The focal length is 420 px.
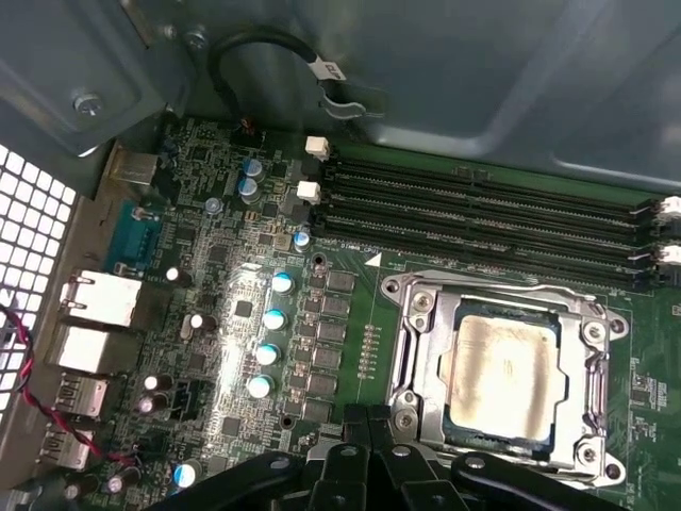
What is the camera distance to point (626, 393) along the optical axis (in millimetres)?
168

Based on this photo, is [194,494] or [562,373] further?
[562,373]

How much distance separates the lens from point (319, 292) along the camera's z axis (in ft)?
0.575

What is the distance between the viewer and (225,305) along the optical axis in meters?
0.175

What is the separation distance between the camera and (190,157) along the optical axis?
19.0cm

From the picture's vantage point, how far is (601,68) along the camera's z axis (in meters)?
0.127

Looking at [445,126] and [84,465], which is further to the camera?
[445,126]

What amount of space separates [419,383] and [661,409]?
9.8 centimetres

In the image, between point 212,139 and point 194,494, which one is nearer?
point 194,494

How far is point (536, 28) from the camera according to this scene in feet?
0.392

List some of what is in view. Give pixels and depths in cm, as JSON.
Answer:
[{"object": "grey case wall", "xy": [479, 75], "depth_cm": 14.3}, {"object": "silver cpu cover", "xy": [499, 292], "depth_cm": 17.3}]

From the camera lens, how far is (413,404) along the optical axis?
162 mm

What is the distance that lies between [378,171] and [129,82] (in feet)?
0.330

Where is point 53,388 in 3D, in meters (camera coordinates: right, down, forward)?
(-0.101, 0.046, 0.149)

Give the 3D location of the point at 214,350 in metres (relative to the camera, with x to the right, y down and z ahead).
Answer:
(-0.050, 0.037, 0.171)

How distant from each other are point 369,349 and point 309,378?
2.7 cm

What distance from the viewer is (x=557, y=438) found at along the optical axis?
15.7 cm

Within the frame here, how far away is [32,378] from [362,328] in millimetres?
117
